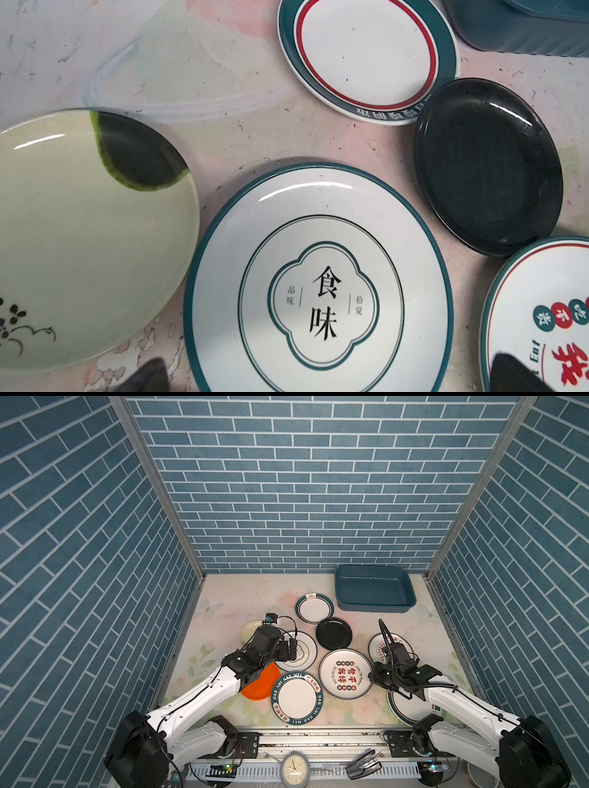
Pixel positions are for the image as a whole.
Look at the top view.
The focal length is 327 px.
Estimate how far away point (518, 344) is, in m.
0.258
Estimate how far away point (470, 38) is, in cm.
36.0
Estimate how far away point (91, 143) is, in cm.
23.5
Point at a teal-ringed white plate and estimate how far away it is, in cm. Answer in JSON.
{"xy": [317, 306], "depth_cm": 23.4}
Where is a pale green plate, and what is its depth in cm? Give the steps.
Location: (44, 235)
Opposite edges: (0, 132), (103, 352)
Apparent span = sqrt((103 - 0)^2 + (352 - 132)^2) = 243 px
Physical span: about 15.0 cm
Depth = focal length * physical span / apparent span = 327 * 15.0 / 243 = 20.2 cm
